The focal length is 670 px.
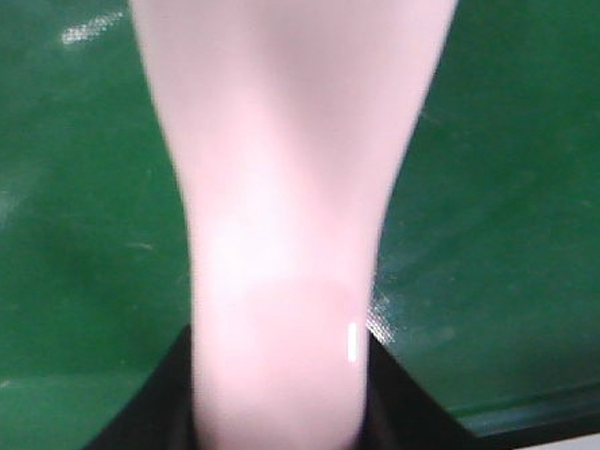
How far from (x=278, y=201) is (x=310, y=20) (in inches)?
0.98

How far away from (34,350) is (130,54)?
0.291 ft

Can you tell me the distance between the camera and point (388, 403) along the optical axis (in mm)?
90

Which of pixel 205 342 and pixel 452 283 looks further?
pixel 452 283

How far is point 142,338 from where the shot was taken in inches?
7.11

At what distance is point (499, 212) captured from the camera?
16.7 cm

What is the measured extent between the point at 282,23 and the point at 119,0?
0.062 meters

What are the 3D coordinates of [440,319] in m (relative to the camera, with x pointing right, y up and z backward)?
(0.038, -0.026, -0.183)

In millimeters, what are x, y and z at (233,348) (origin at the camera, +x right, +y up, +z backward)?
(-9, -17, -92)

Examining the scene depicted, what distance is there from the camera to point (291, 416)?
0.303 feet

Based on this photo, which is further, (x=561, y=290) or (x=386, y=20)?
(x=561, y=290)

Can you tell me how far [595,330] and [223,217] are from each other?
0.136 metres

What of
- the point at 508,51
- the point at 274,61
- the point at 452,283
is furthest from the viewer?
the point at 452,283

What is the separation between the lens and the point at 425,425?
0.278 ft

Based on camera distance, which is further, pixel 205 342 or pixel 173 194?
pixel 173 194

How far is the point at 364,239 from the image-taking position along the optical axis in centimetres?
9.7

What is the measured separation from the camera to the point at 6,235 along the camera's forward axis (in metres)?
0.162

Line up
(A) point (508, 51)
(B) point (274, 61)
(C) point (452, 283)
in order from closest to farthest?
(B) point (274, 61) < (A) point (508, 51) < (C) point (452, 283)

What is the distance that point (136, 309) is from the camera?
0.175m

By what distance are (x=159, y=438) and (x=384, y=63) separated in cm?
6.4

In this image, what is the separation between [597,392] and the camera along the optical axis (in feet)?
0.651

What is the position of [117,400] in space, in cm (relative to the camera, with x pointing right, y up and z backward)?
(-5.2, -5.0, -19.1)
